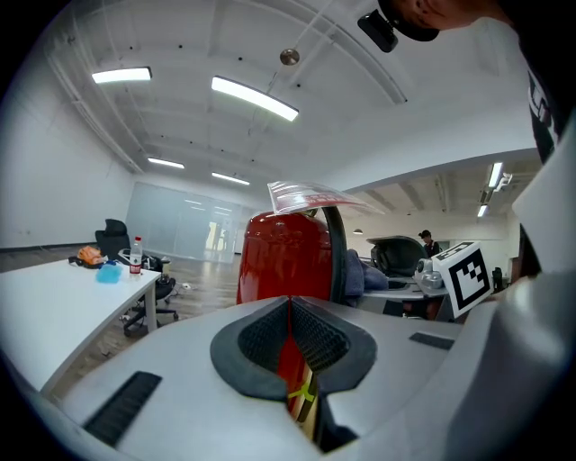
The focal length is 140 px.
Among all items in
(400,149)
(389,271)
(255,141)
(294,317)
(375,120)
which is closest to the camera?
(294,317)

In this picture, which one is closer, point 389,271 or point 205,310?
point 389,271

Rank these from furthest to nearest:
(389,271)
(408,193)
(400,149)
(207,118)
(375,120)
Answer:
1. (408,193)
2. (207,118)
3. (375,120)
4. (400,149)
5. (389,271)

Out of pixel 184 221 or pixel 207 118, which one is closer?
pixel 207 118

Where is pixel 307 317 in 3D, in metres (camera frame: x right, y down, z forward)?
(0.013, 0.063, 0.088)

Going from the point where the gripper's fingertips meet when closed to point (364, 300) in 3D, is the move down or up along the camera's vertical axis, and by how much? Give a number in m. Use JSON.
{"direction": "down", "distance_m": 0.039}

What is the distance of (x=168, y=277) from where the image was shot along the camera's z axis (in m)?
1.135

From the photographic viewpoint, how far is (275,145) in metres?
3.520

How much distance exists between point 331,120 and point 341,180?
140.6cm

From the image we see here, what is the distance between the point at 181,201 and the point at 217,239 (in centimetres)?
199.3

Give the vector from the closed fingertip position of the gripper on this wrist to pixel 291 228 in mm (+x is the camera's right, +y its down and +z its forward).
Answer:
(-6, -56, 35)

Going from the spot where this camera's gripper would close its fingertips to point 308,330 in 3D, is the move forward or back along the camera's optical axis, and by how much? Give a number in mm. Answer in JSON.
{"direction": "back", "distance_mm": 27}

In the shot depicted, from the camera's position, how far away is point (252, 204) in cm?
571.9

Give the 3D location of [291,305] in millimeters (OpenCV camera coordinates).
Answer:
(2, 64, 106)

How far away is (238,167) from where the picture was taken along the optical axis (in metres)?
4.605

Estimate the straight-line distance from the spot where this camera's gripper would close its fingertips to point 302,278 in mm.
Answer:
29

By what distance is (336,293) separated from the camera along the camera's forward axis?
4.57 inches

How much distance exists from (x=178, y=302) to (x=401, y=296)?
2.417 meters

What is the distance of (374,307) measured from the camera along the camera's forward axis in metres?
0.143

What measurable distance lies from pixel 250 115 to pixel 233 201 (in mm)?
3414

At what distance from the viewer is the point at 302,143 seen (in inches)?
129.75

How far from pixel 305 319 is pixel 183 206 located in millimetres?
5732

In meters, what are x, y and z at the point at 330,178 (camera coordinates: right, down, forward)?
(0.871, -1.080, 2.681)

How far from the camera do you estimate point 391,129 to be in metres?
1.528

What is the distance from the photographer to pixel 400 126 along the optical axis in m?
1.407

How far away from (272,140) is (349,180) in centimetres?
247.1
